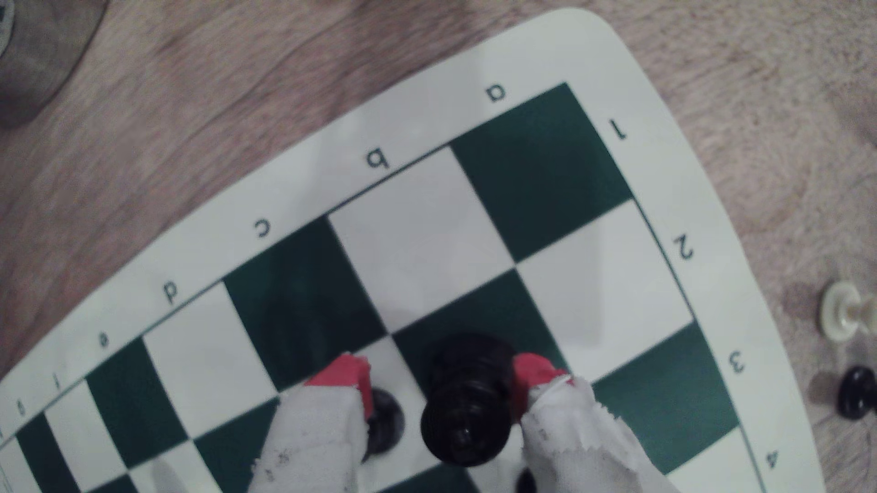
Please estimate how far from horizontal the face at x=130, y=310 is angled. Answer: 0°
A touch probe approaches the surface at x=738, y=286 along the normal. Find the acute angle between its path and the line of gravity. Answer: 0°
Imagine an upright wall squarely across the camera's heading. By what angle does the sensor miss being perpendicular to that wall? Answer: 7°
